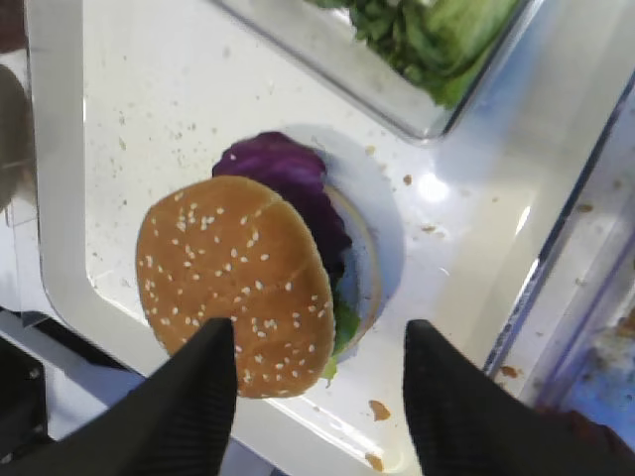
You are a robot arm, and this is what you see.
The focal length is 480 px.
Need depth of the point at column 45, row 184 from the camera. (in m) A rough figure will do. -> ~0.28 metres
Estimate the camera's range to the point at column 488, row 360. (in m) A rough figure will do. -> ~0.18 metres
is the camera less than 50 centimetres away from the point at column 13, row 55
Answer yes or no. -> Yes
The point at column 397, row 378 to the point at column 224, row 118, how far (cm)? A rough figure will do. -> ~15 centimetres
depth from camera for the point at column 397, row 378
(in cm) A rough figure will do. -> ~23 centimetres
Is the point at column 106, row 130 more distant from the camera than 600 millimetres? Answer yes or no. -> No
